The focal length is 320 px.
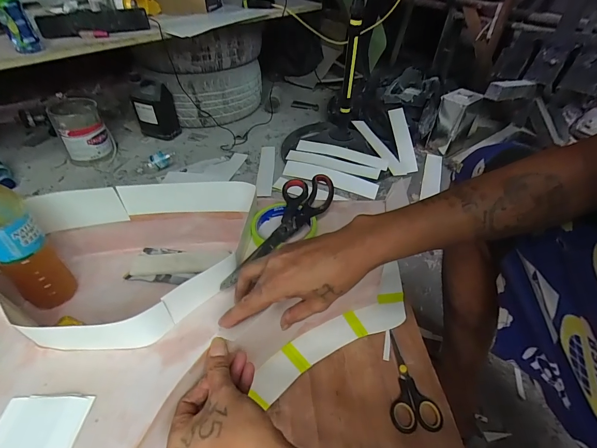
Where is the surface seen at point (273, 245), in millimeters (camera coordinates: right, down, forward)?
(-33, 28, 411)

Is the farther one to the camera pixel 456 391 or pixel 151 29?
pixel 151 29

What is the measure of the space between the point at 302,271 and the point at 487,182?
206mm

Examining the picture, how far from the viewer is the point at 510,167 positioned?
324 mm

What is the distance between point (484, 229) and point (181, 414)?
0.337 m

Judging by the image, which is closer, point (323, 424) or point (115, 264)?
point (323, 424)

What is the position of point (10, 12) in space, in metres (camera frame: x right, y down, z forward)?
(-0.738, -0.541, 0.811)

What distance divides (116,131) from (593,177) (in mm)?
1568

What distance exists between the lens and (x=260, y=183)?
122.5 cm

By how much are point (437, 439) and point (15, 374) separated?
467 mm

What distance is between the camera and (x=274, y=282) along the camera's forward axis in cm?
30.0

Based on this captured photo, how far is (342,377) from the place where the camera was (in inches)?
17.44

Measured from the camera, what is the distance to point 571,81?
1177 millimetres

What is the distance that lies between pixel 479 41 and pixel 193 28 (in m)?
1.397

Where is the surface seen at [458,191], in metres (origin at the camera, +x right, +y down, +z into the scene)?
(0.161, -0.033, 0.319)

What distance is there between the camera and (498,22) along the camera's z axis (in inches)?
59.30

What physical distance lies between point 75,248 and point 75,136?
0.872m

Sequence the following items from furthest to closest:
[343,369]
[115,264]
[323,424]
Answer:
[115,264], [343,369], [323,424]

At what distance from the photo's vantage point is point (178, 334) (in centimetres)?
34.3

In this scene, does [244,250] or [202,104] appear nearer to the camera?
[244,250]

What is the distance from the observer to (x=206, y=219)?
20.24 inches

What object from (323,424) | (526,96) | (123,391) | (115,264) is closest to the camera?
(123,391)

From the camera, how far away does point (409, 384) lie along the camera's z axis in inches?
17.02
